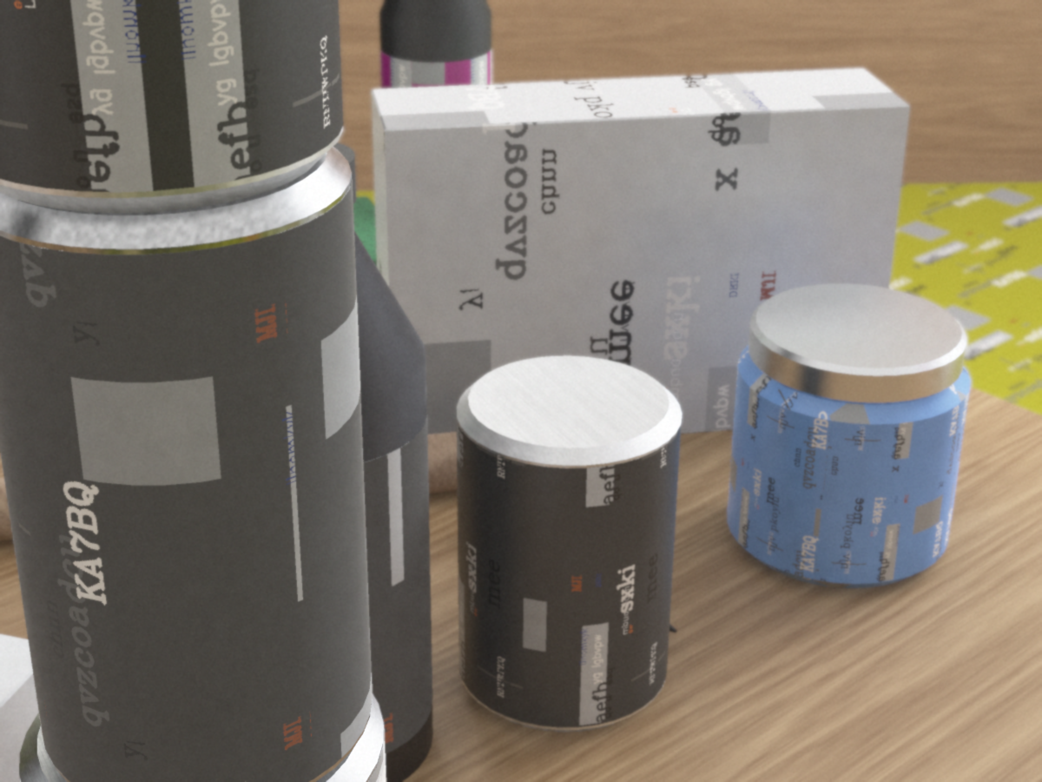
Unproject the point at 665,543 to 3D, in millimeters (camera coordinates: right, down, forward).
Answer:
(48, 50, 561)

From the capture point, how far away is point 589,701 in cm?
56.8

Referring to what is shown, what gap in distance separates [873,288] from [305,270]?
0.43 metres

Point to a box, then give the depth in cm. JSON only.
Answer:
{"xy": [628, 218], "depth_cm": 71.6}

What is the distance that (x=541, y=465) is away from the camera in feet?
1.73

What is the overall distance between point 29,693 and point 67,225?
1.041 ft

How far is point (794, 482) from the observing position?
0.64 metres

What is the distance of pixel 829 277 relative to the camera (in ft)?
2.44

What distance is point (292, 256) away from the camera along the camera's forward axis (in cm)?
27.9

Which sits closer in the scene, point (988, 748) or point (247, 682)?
point (247, 682)

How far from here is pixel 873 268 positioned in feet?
2.45

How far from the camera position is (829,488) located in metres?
0.63

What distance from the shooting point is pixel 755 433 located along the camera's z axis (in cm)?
64.7

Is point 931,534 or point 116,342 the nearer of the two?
point 116,342

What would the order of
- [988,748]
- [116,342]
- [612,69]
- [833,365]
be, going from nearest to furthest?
[116,342]
[988,748]
[833,365]
[612,69]

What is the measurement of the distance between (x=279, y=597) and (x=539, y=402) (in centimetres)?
25.9

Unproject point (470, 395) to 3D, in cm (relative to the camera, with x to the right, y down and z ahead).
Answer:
(-1.7, 0.2, 55.9)

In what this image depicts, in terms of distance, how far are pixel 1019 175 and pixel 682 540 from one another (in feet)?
10.78
